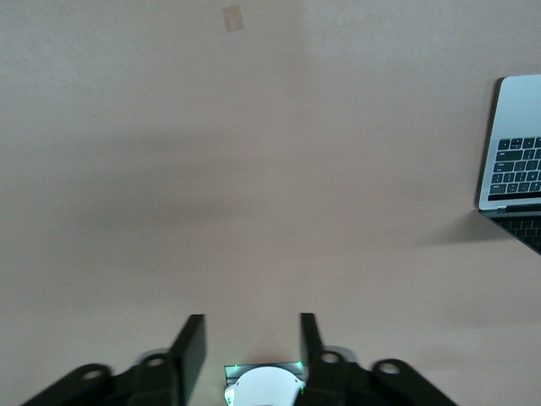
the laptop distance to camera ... 52.2 centimeters.
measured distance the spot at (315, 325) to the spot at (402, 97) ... 43.3 centimeters.
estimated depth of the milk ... No milk visible.
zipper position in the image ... Not in view.
